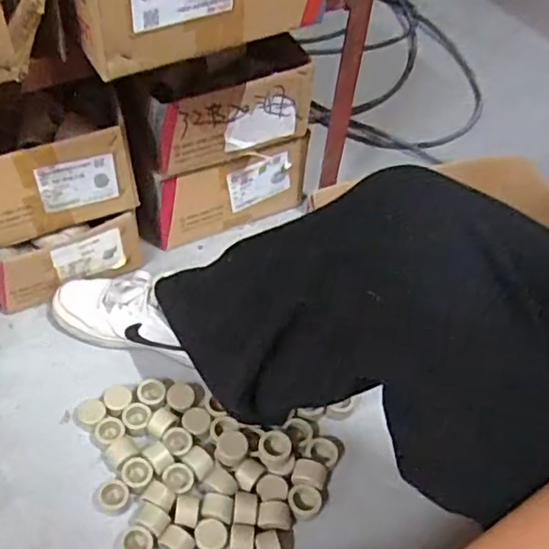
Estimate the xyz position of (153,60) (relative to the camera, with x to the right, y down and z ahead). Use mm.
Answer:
(-104, -179, 526)

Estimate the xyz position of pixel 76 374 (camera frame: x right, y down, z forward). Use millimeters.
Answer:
(-245, 124, 723)

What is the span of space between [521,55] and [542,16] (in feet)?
0.25

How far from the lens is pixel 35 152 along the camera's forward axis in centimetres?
63.1

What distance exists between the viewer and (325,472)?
63.9 cm

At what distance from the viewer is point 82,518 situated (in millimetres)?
599

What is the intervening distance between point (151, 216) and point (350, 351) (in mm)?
453

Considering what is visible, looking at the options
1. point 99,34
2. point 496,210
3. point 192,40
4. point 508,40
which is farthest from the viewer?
point 508,40

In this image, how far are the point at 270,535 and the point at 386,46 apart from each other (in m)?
0.89

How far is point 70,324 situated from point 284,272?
360mm

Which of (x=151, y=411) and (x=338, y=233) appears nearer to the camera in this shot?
(x=338, y=233)

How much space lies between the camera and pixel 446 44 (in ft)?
3.79

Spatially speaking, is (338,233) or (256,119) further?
(256,119)

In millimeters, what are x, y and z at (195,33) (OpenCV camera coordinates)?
(-70, -202, 536)

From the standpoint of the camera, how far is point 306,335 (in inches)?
18.62

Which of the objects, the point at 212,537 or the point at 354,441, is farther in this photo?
the point at 354,441

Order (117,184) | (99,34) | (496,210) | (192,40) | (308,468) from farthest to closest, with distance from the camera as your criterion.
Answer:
(117,184)
(308,468)
(192,40)
(99,34)
(496,210)

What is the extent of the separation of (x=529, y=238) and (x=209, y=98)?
1.355ft

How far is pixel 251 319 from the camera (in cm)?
52.6

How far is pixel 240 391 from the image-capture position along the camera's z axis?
1.968ft

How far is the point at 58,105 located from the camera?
2.215 feet

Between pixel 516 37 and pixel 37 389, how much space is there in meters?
0.97

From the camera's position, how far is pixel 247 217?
0.88m
